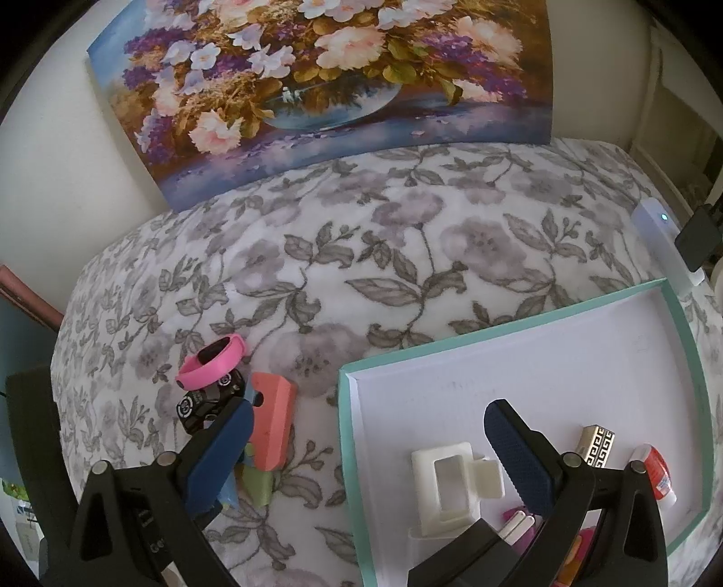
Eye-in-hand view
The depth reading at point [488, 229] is twenty-two centimetres.
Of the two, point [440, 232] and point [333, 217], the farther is point [333, 217].
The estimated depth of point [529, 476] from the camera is seven centimetres.
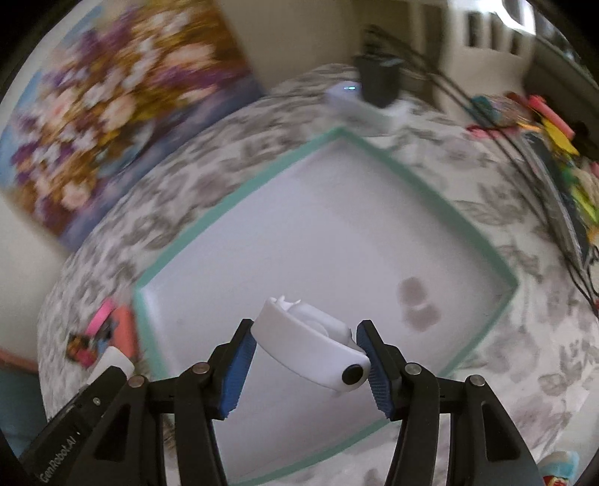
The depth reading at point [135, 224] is thirty centimetres.
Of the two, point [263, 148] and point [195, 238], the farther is point [263, 148].
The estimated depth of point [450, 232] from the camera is seventeen centimetres.
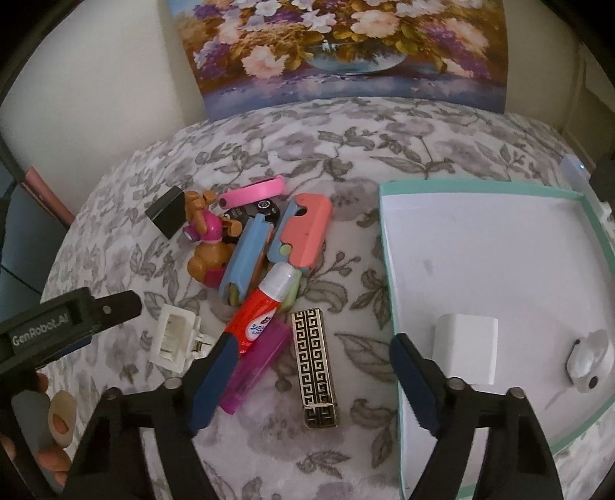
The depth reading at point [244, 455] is thirteen centimetres.
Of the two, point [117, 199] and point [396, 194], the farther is point [117, 199].
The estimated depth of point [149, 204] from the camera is thirty centimetres.
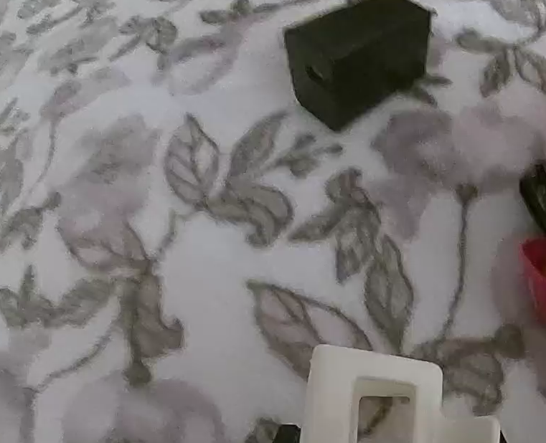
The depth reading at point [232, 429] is thirteen centimetres.
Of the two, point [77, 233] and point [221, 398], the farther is point [77, 233].
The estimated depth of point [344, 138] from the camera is seventeen centimetres.
